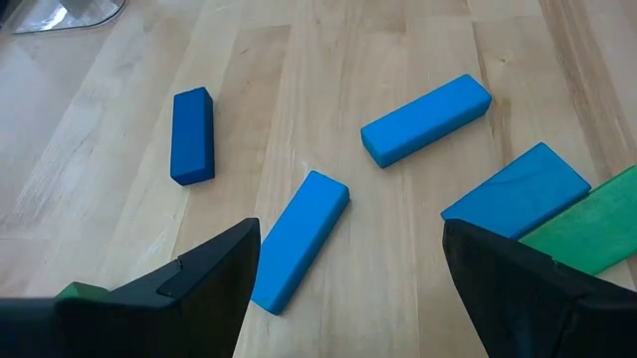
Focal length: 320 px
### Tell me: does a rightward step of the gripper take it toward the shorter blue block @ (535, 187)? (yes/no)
Yes.

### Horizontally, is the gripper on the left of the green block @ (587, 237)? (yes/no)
Yes.

